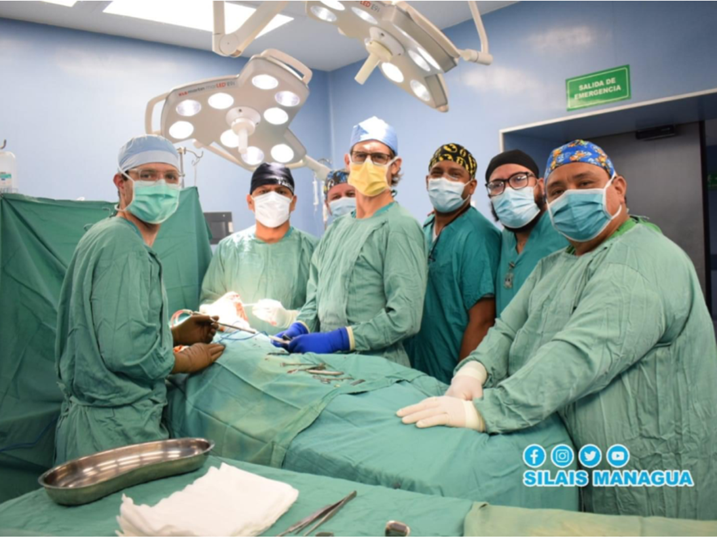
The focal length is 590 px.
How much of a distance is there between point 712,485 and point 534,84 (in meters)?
3.23

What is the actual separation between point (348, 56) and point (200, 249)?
2972 millimetres

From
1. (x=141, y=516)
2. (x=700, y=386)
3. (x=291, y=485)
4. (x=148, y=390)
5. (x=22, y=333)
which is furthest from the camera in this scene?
(x=22, y=333)

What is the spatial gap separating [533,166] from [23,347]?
2.14 meters

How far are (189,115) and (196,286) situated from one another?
103 centimetres

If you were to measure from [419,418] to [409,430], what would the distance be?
43mm

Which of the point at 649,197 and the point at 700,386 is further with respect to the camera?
the point at 649,197

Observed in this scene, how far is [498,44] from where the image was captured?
169 inches

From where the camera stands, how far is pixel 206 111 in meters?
2.37

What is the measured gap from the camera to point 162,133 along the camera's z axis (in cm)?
237

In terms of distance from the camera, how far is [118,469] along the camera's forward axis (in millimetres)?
1238

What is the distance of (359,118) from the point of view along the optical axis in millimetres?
5560

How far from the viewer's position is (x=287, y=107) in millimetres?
2393

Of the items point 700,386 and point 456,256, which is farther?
point 456,256

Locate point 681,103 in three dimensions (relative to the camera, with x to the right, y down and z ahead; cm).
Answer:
(189, -97, 343)

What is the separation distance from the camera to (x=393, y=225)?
2.25m

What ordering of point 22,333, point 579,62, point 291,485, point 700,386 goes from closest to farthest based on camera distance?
point 291,485 < point 700,386 < point 22,333 < point 579,62

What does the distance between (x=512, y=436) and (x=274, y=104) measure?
5.21ft

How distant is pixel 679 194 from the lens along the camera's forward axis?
3869 millimetres

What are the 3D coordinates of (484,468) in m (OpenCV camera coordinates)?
(0.27, 0.43, 1.28)

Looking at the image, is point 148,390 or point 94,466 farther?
point 148,390

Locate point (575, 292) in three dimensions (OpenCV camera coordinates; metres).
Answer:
(0.58, 0.06, 1.57)

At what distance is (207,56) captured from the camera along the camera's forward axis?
5.14m
